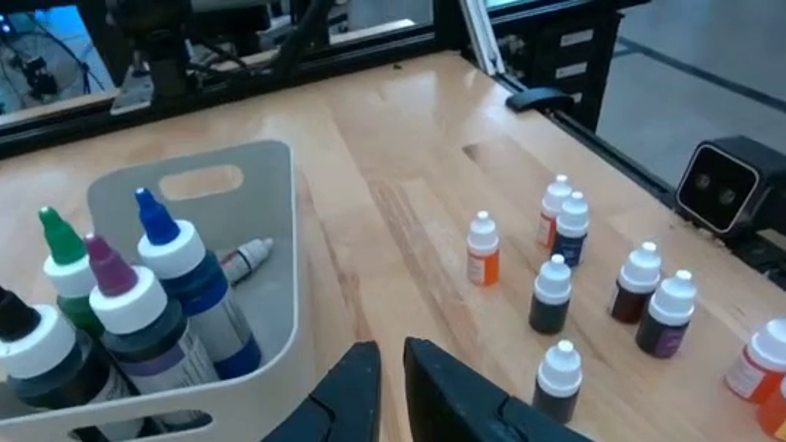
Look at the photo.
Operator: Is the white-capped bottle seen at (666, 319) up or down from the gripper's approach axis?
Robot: down
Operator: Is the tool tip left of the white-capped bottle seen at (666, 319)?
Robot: Yes
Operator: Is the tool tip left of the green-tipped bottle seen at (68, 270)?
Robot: No
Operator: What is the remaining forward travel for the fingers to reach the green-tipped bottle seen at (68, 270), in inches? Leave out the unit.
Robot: 3.6
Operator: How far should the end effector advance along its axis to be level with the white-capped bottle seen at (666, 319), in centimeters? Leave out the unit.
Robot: 10.6
